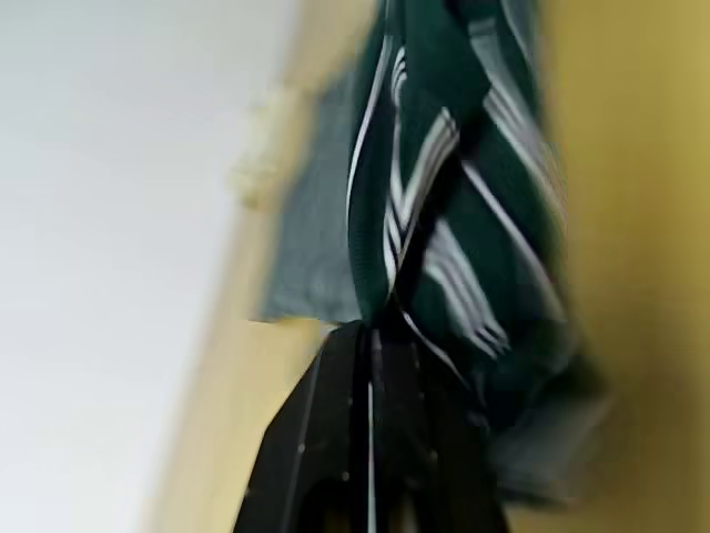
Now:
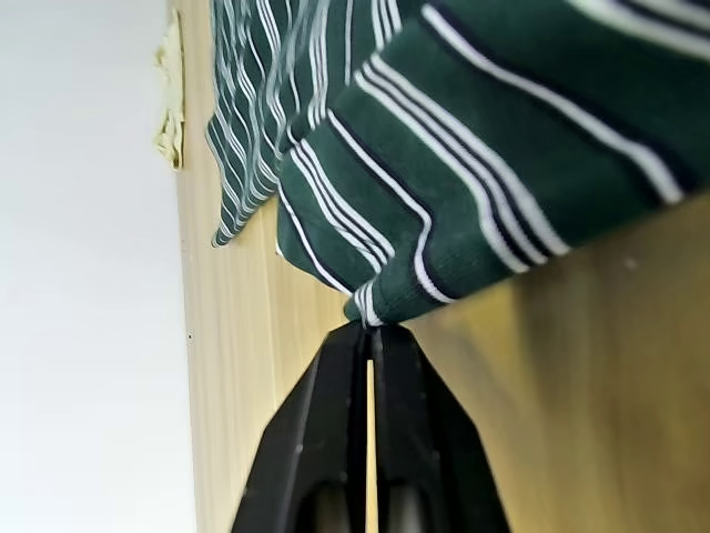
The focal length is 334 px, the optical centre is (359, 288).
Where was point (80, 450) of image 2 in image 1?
[61, 471]
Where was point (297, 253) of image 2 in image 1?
hidden
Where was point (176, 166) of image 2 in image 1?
[251, 206]
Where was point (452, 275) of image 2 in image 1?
moved
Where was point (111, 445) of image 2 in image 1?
[93, 474]
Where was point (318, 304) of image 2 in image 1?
hidden
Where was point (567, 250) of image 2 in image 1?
moved
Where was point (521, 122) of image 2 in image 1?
moved
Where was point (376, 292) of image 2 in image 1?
moved
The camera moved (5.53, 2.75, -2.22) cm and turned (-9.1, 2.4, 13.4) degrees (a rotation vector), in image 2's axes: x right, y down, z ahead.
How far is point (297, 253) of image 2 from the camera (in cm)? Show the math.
Same point in image 1: hidden, so can't triangulate
Depth ≈ 15.6 cm
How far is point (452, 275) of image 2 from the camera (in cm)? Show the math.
Same point in image 1: it moved, so can't triangulate
Depth ≈ 8.3 cm
